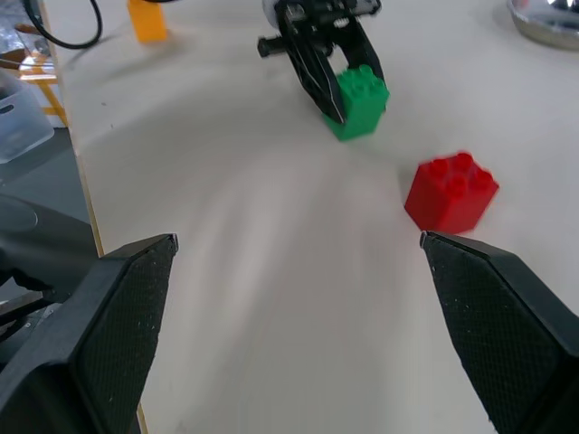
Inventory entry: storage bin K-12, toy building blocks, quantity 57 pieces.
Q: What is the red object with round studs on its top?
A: It is a red toy building block.
Q: Estimate the camera's range to the spot at (490, 282). Give it in m. Just the number.
A: 0.073
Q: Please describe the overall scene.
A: The view shows a pale work surface with several brightly coloured blocks on it, framed by two dark gripper fingers in the foreground. Another black gripper is positioned at a block near the top, and a clear plastic container and other items are visible beyond the table edge on the left.
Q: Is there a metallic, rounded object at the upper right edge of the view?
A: Yes, part of a shiny metallic object is visible there.
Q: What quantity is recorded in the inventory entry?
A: 57 pieces
